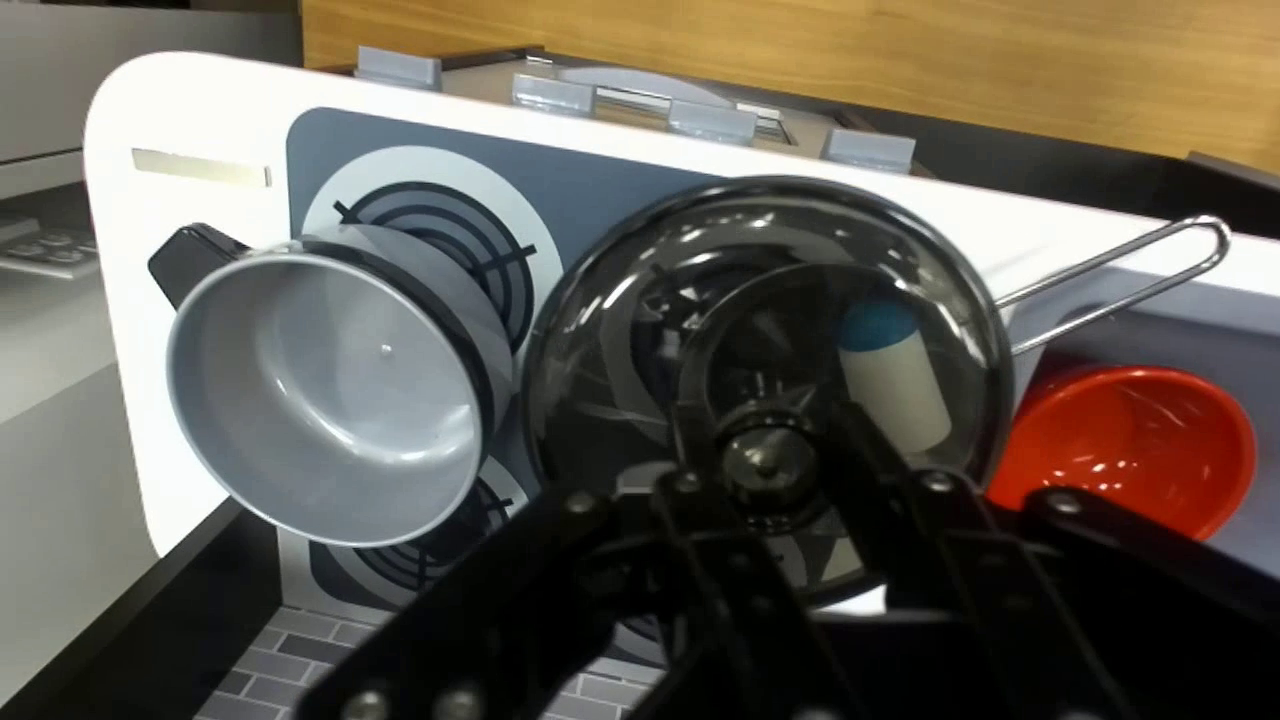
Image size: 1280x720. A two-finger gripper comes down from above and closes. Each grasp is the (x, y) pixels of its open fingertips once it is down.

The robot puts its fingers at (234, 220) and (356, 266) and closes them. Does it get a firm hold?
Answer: No

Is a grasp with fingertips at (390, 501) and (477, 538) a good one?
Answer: No

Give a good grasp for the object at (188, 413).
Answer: [[280, 179], [309, 302]]

